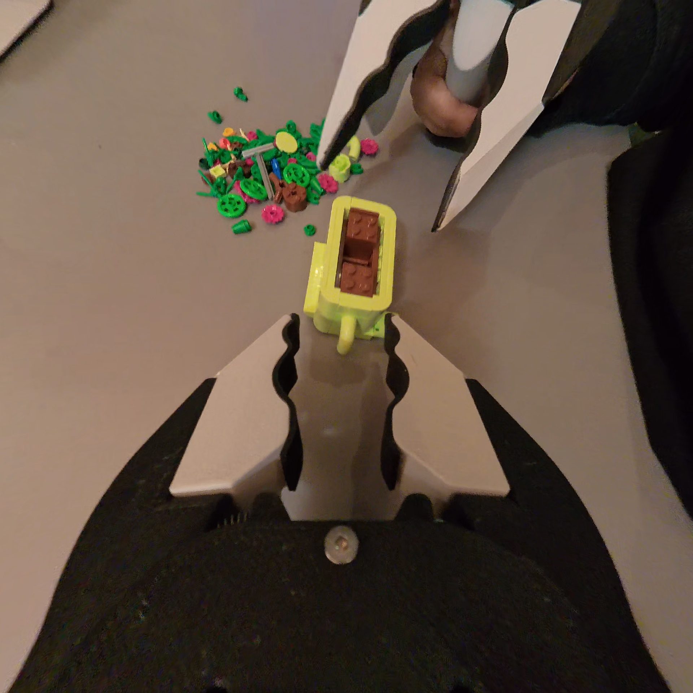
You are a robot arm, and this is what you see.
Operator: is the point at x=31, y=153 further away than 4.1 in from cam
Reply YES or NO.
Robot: YES
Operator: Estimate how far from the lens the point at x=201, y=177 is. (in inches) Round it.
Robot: about 8 in
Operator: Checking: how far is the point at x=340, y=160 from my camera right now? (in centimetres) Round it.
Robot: about 21 cm
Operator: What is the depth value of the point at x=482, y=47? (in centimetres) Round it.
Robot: about 16 cm
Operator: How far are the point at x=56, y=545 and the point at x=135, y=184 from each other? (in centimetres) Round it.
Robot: about 22 cm
